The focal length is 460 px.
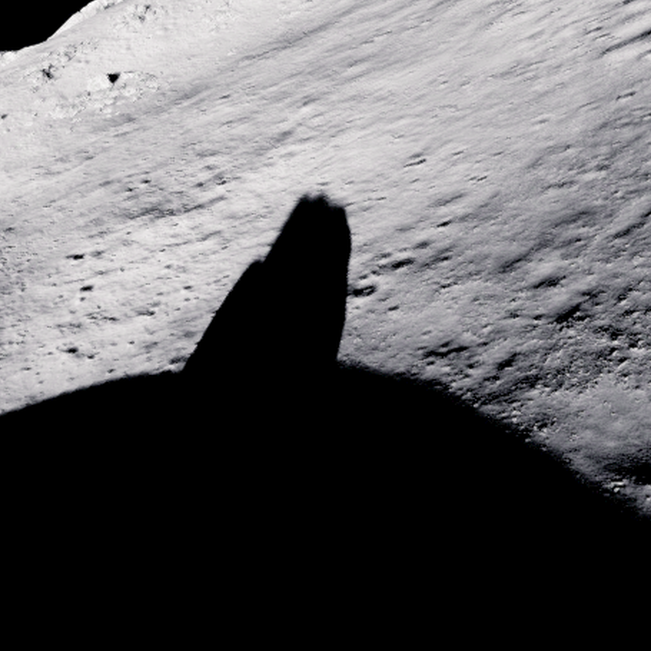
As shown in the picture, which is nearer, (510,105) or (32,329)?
(510,105)

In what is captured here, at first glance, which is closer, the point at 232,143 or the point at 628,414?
the point at 628,414

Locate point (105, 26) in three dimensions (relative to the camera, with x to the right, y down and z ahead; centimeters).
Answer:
(-2571, -3513, 5178)

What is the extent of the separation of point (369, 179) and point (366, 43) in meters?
15.5

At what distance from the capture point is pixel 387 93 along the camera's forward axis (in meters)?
20.4

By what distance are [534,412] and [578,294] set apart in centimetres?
257

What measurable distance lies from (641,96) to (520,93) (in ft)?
14.7

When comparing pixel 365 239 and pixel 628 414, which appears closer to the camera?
pixel 628 414

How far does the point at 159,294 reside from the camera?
58.3ft

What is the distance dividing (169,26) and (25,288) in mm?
40778

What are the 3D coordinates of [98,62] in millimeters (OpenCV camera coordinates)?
(-24075, -28102, 47480)

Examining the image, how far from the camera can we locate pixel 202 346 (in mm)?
14018

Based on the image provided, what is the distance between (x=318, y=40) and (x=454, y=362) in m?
32.4

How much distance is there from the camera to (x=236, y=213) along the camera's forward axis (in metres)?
19.8

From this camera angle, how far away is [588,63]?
1318 cm

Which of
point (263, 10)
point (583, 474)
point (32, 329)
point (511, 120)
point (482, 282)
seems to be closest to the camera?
point (583, 474)

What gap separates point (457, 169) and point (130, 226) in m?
16.6

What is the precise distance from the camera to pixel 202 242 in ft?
63.4

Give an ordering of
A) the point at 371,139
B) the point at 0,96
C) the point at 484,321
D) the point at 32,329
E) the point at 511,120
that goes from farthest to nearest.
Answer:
1. the point at 0,96
2. the point at 32,329
3. the point at 371,139
4. the point at 511,120
5. the point at 484,321

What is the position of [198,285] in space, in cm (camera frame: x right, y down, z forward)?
(-460, -155, 1705)

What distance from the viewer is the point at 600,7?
48.8ft

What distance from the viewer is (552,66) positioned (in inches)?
561

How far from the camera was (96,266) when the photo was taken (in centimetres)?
2141
